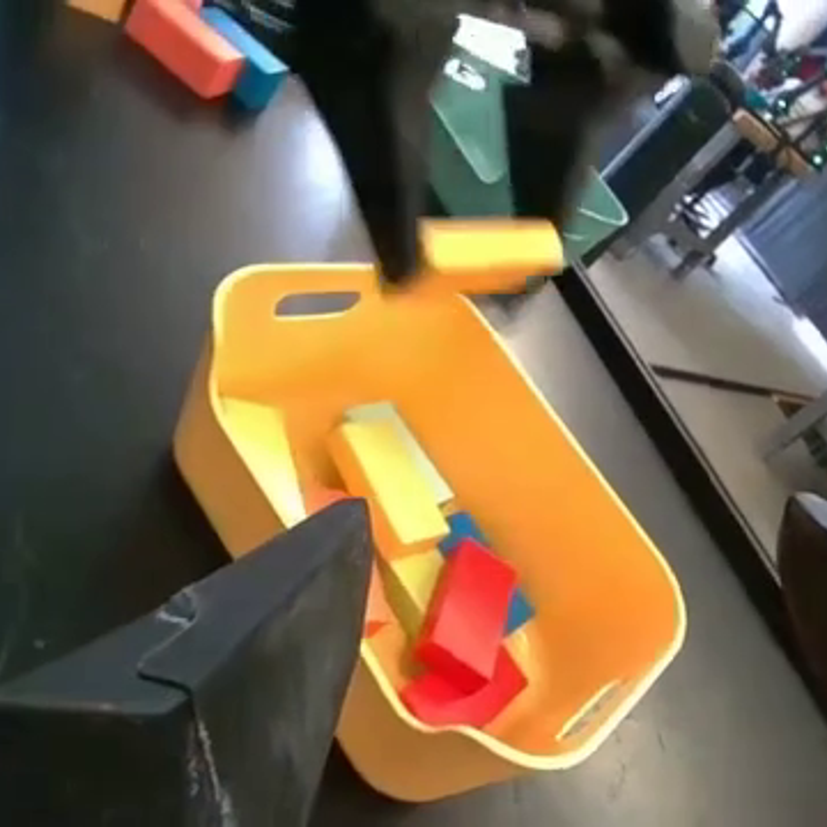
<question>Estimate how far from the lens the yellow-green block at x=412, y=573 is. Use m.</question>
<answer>approx. 0.318 m</answer>
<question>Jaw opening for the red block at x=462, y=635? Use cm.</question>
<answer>approx. 3.3 cm</answer>
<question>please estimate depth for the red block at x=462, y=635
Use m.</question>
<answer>approx. 0.296 m</answer>
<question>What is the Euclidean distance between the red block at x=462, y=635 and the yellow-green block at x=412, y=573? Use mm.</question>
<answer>approx. 37 mm</answer>
